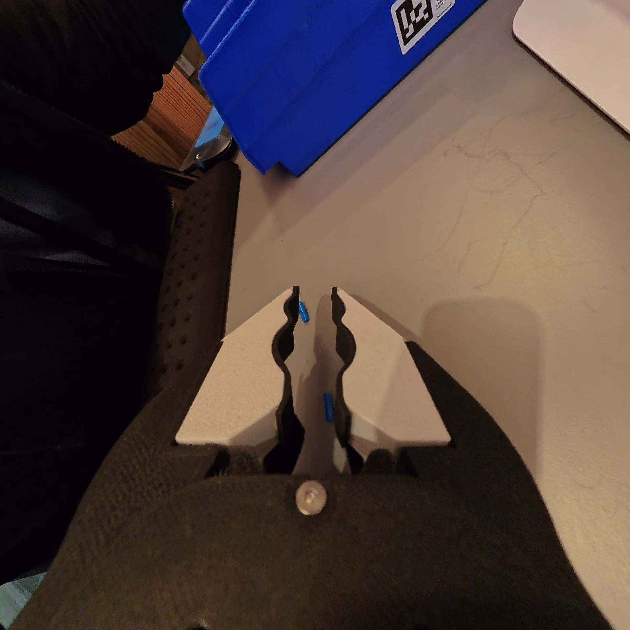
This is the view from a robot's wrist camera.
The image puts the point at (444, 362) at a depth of 13.1 cm.
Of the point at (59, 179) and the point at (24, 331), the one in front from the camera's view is the point at (24, 331).
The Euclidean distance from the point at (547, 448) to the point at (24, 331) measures 31.3 cm.
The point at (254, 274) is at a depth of 23.9 cm.
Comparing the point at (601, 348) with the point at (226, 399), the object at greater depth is the point at (601, 348).
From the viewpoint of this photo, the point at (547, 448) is 10.2 cm away.
